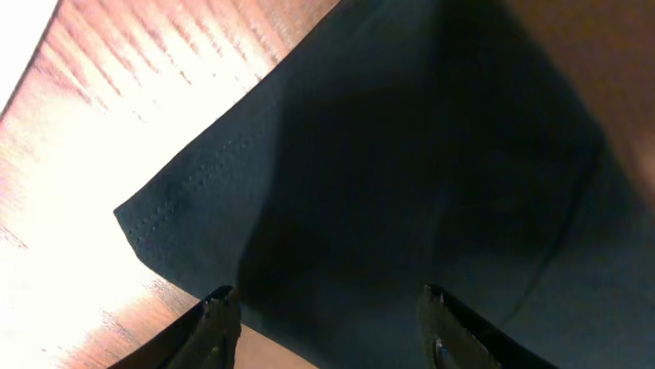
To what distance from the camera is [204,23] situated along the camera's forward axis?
3.70 inches

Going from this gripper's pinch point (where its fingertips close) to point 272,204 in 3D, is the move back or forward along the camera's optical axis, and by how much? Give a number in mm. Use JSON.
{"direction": "forward", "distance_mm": 24}

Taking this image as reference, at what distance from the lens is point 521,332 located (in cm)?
14.8

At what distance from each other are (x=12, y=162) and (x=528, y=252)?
0.189 m

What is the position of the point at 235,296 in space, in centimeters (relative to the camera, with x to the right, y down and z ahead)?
(-2.7, 3.2, 9.6)

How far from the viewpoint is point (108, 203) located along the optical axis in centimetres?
11.9

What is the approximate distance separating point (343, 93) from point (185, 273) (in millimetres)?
93

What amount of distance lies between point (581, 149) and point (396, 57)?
0.071 metres

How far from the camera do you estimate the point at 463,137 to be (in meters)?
0.109

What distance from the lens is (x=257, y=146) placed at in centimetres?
11.0

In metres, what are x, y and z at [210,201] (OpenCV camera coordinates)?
(-0.043, 0.006, 0.119)

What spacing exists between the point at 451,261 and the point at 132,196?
12.2cm

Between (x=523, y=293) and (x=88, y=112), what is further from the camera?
(x=523, y=293)

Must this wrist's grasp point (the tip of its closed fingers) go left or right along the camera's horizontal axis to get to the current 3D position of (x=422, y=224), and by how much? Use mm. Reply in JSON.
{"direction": "right", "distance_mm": 35}

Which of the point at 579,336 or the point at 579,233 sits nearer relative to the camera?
the point at 579,233

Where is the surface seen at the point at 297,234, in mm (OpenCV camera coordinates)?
(-12, 18, 125)

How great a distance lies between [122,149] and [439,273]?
4.92 inches

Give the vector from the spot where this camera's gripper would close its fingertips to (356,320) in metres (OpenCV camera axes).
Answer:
(0.013, 0.025, 0.049)

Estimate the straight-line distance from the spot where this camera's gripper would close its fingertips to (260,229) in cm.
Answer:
4.2

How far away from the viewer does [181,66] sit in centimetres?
9.9

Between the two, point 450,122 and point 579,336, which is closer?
point 450,122

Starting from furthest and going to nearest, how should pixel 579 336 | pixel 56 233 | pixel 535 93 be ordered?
pixel 579 336
pixel 56 233
pixel 535 93

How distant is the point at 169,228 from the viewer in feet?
0.404

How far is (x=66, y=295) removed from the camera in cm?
13.7

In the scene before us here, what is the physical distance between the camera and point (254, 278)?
0.134 meters

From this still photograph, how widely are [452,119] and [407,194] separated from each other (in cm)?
2.9

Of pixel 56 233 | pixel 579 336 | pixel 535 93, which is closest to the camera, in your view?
pixel 535 93
